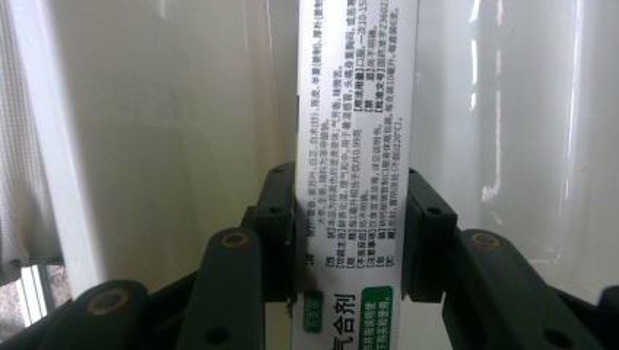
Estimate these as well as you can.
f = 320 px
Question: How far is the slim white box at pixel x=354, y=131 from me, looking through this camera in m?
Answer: 0.081

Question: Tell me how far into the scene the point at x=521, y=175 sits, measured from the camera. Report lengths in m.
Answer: 0.168

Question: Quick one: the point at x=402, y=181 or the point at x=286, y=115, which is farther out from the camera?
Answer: point at x=286, y=115

